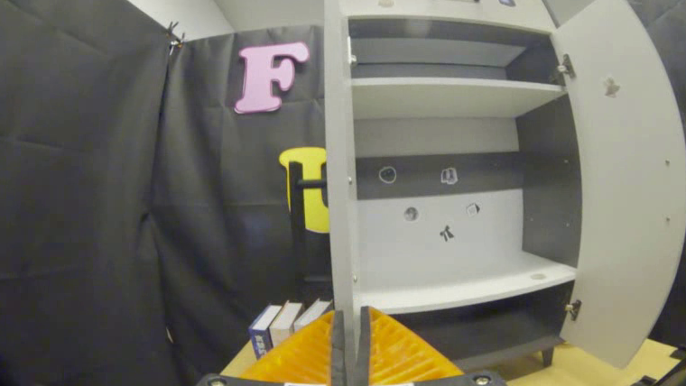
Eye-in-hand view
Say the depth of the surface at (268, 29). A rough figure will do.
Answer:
Close to 40 inches.
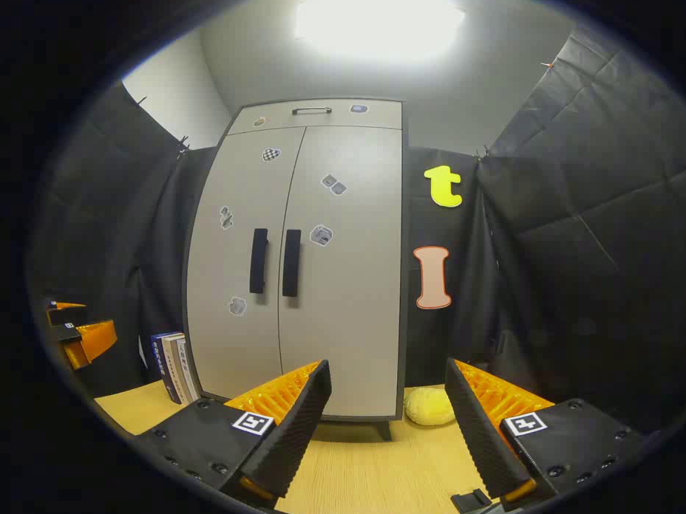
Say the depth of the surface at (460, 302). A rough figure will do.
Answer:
Close to 40 inches.
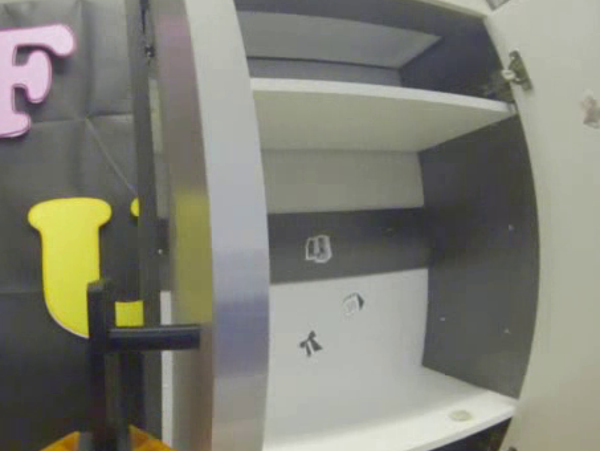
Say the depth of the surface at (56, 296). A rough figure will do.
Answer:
Close to 29 inches.
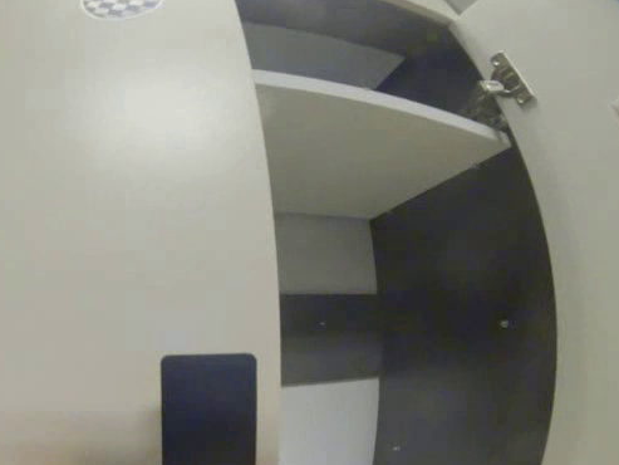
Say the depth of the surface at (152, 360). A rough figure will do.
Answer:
Close to 5 inches.
